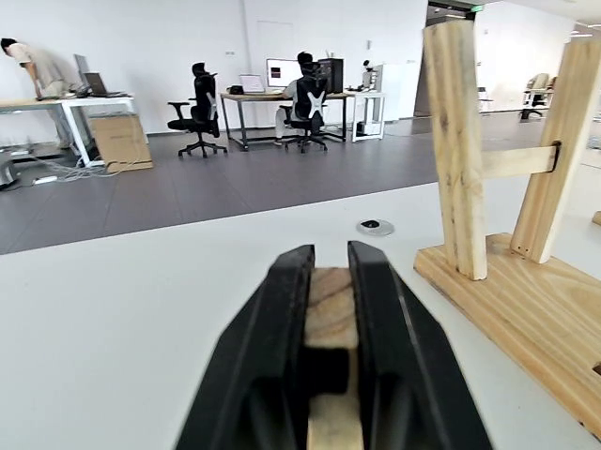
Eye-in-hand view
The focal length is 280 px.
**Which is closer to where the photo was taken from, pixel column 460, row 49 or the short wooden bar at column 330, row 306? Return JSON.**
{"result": "short wooden bar at column 330, row 306"}

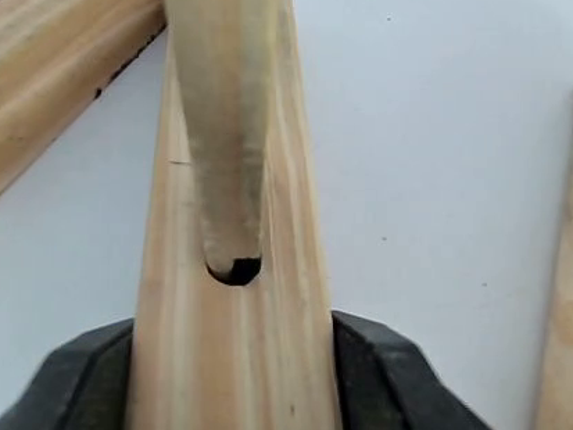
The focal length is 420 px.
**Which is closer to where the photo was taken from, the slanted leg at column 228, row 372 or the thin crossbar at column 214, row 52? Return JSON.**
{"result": "thin crossbar"}

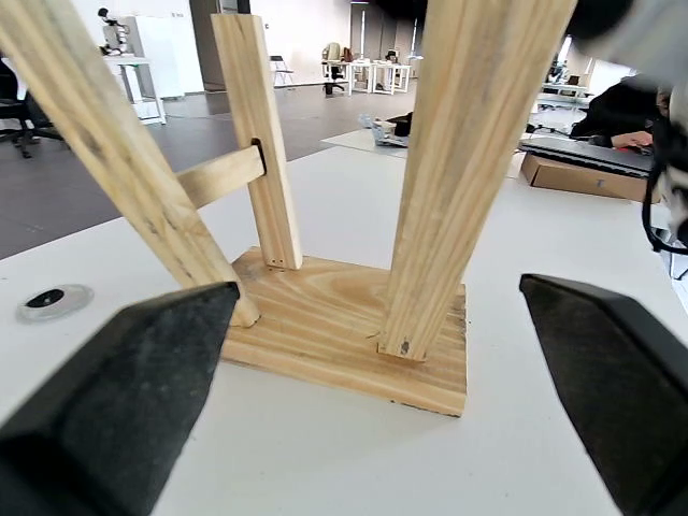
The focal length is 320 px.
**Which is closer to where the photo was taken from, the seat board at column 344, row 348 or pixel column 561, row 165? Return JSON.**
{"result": "seat board at column 344, row 348"}

